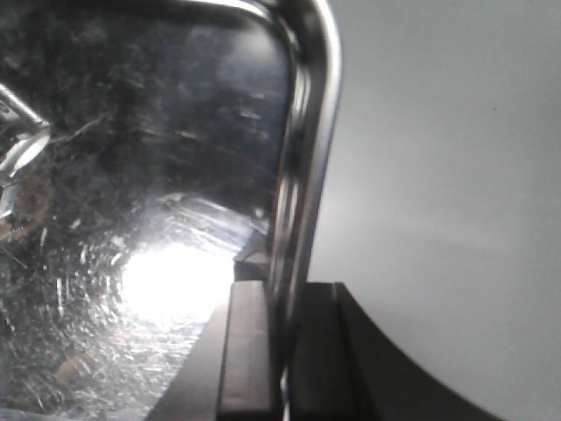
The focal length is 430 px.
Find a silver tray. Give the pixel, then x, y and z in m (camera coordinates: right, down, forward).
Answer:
[132,174], at (-0.051, -0.007, 0.152)

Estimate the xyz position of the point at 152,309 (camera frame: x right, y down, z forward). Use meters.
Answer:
(-0.043, 0.039, 0.149)

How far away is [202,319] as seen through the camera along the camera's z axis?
0.461 ft

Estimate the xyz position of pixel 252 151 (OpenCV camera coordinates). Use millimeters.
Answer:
(-9, -15, 144)

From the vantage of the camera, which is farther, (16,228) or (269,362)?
(16,228)

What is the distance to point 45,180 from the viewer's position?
147 millimetres

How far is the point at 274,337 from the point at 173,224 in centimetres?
7.0

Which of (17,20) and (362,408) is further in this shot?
(17,20)

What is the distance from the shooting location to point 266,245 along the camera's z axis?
0.138 m

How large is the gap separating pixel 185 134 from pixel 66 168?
0.139 feet

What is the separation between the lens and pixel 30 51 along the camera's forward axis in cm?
14.3

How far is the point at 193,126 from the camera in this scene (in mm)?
149

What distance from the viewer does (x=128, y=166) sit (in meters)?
0.152

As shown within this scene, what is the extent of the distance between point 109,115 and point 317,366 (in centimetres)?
11.1

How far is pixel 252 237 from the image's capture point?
0.142m

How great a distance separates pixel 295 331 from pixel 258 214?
0.054 metres

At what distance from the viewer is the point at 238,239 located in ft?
0.475
